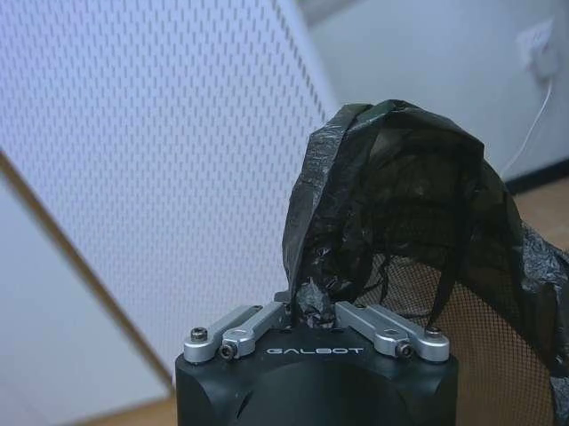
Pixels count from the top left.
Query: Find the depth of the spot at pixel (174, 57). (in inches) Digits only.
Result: 21.1
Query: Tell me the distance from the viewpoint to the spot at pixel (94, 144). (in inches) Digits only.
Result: 23.7
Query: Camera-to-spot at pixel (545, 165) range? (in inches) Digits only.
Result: 37.9
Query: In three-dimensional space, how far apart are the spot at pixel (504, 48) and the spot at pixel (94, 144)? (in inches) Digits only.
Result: 37.9
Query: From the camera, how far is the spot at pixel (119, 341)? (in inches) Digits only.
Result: 31.0
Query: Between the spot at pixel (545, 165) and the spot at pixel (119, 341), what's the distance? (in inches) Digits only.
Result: 46.7
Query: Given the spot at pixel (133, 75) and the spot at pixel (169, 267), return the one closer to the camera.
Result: spot at pixel (133, 75)
